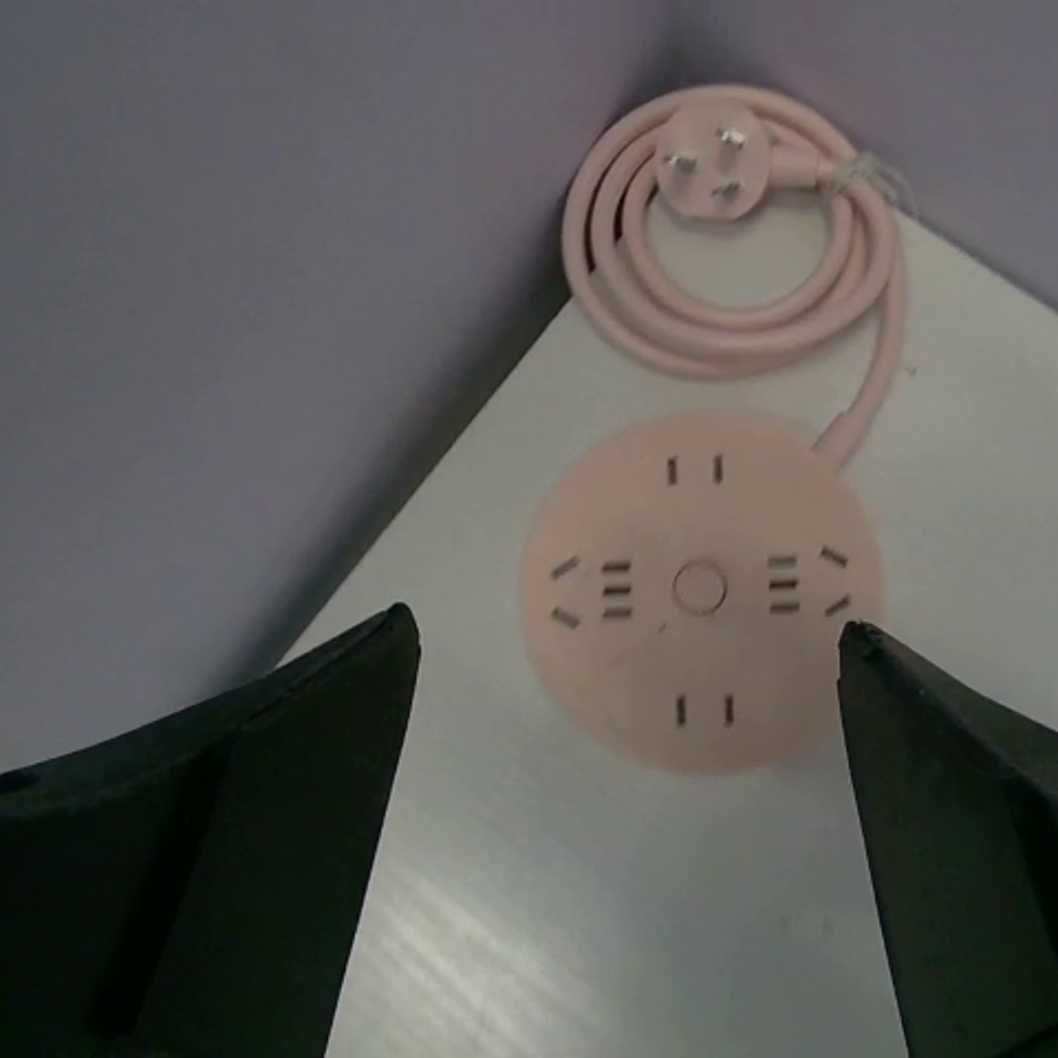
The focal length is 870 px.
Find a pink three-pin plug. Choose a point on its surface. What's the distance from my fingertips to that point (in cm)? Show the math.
Where the fingertips would meet: pixel (625, 637), depth ≈ 14.9 cm
Pink three-pin plug: pixel (719, 170), depth ≈ 26.6 cm
Forward = object depth − fingertip depth = 26.6 − 14.9 = 11.7 cm
Right of the fingertips ≈ 2.4 cm
Down from the fingertips ≈ -13.0 cm
Total distance = √(forward² + right² + down²) = √(11.7² + 2.4² + (-13.0)²) = 17.7 cm
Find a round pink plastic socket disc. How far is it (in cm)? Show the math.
Location: (702, 589)
Edge pixels: (521, 592), (880, 592)
Size in pixels = 880 − 521 = 359 px
Real size ≈ 10.1 cm
Distance = focal length × real size ÷ size in pixels = 870 × 10.1 ÷ 359 = 24.5 cm
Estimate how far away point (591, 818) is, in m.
0.252
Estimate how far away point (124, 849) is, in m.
0.070
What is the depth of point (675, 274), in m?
0.279
